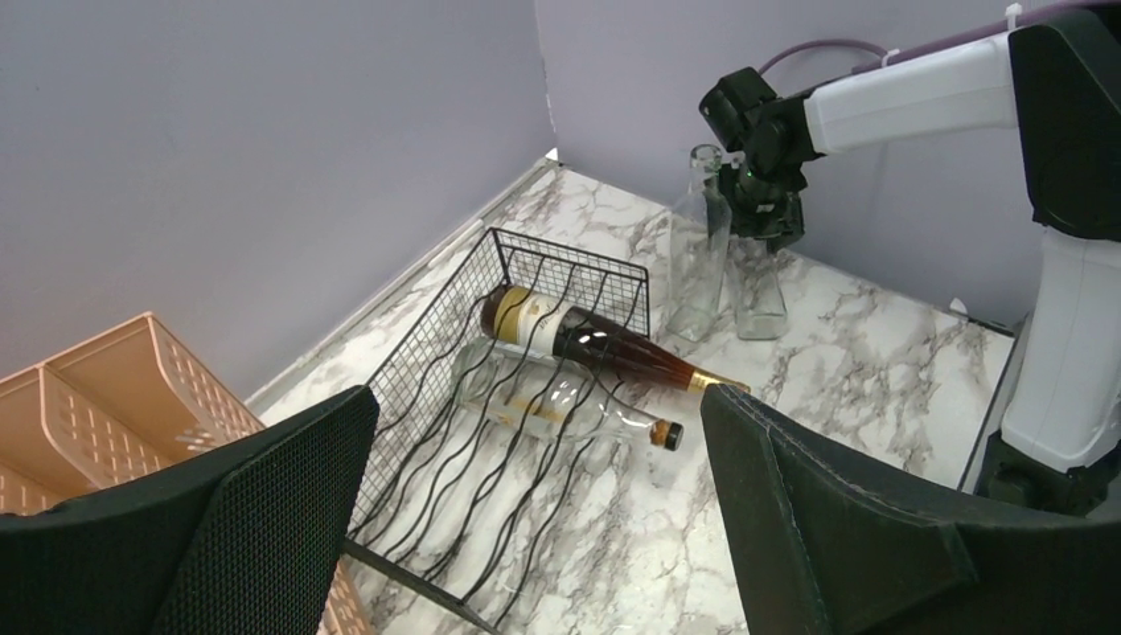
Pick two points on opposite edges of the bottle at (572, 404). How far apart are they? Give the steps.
Physical size ~ 25.6 cm
Edge pixels: (452, 370), (681, 435)
Apparent size = sqrt((681 - 452)**2 + (435 - 370)**2) = 238 px
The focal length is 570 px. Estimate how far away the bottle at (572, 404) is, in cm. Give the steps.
Distance from the camera = focal length * physical size / apparent size = 570 * 25.6 / 238 = 61.3 cm
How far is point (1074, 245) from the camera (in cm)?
34.6
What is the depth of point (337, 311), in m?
0.798
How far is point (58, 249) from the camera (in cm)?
51.3
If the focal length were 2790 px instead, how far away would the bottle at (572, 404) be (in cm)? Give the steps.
Distance from the camera = focal length * physical size / apparent size = 2790 * 25.6 / 238 = 300.1 cm
